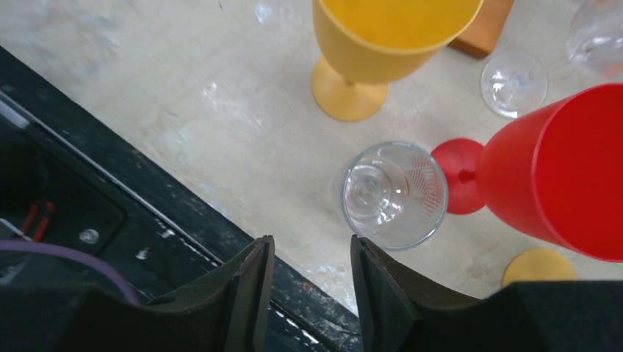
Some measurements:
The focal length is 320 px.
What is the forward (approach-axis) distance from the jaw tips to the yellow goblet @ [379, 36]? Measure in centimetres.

15.8 cm

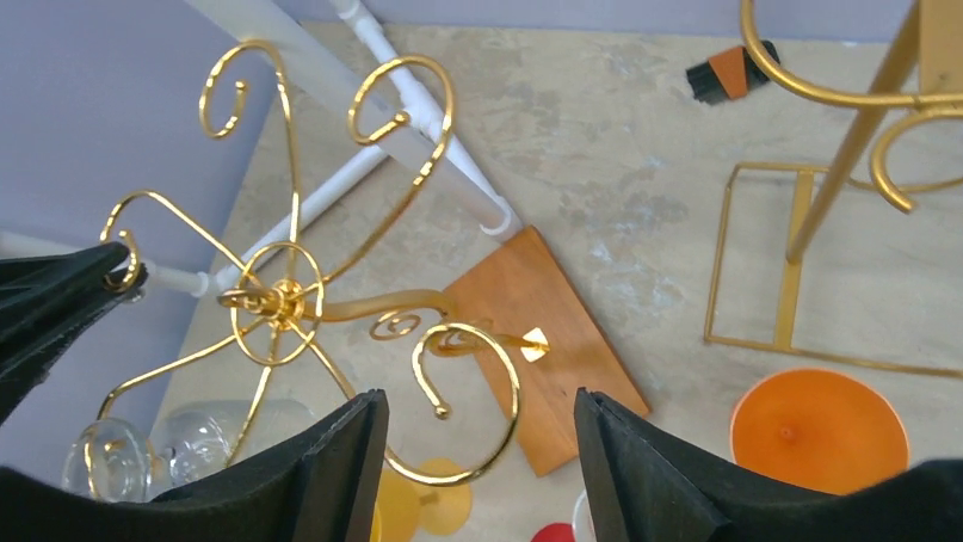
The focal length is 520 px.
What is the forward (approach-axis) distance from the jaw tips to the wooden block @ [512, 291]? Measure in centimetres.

27.4 cm

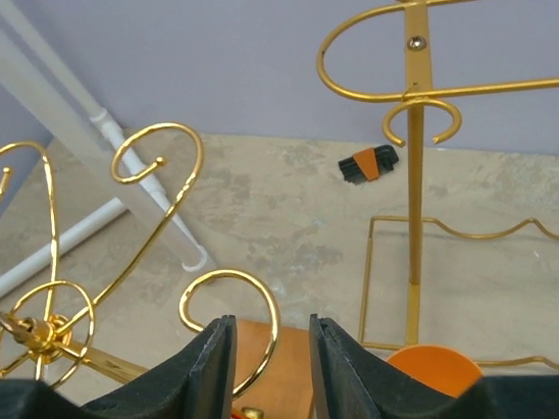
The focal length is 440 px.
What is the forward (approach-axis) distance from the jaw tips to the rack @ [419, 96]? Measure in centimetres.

10.8 cm

